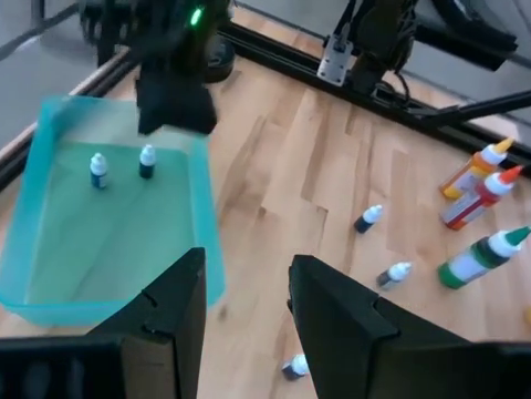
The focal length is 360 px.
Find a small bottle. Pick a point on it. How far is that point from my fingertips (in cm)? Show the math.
Where the fingertips would meet: at (253, 265), depth: about 11.0 cm
Small bottle: at (392, 276), depth: about 41.5 cm
Ahead = object depth - fingertip depth = 41.5 - 11.0 = 30.5 cm
Right of the fingertips: about 19.0 cm
Down from the fingertips: about 6.6 cm
Distance = sqrt(ahead^2 + right^2 + down^2) = sqrt(30.5^2 + 19.0^2 + 6.6^2) = 36.5 cm
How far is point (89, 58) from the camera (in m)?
1.941
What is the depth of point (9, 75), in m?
1.726
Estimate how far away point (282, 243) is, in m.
0.441
